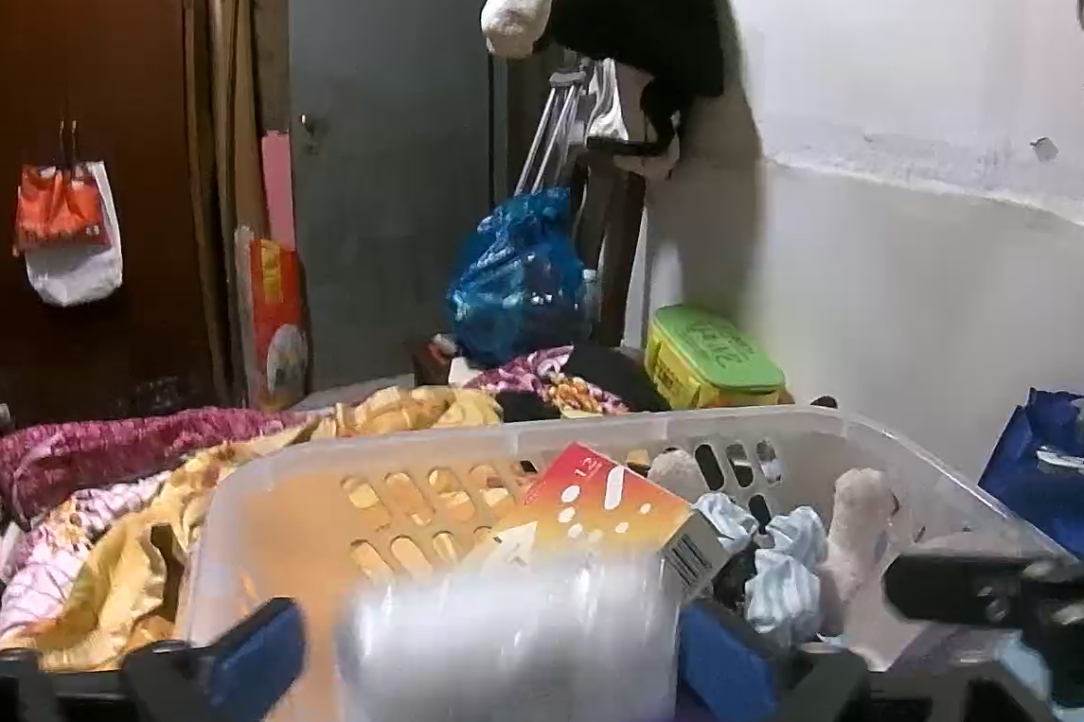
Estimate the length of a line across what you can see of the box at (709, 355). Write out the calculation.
True size ≈ 21.4 cm
Edges: (645, 358), (764, 353)
Size in pixels = √((764 - 645)² + (358 - 353)²) = 119 px
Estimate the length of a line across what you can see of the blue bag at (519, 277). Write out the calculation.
True size ≈ 30.7 cm
Edges: (448, 291), (582, 265)
Size in pixels = √((582 - 448)² + (291 - 265)²) = 136 px
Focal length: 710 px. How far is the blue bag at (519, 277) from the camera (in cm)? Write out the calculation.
Depth = focal length · true size / size in pixels = 710 · 30.7 / 136 = 160.3 cm
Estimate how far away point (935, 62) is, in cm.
69.9
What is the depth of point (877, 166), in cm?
85.7
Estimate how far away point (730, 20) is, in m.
1.08
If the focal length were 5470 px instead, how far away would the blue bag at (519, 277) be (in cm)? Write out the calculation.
Depth = focal length · true size / size in pixels = 5470 · 30.7 / 136 = 1234.8 cm
